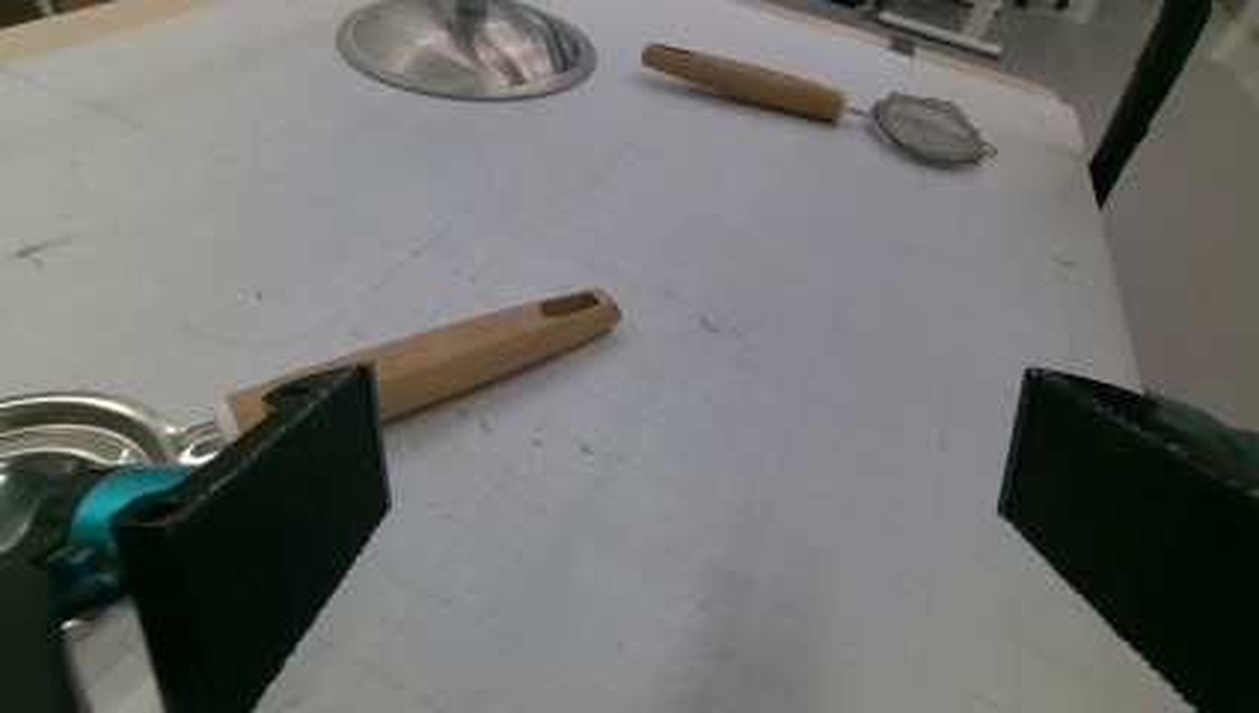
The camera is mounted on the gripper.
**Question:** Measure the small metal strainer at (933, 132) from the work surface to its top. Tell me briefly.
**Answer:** It's 0.7 inches tall.

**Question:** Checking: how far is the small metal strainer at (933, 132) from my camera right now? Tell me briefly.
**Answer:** That's 15.1 inches.

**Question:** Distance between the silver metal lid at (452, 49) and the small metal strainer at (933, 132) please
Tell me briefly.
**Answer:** They're about 11.2 inches apart.

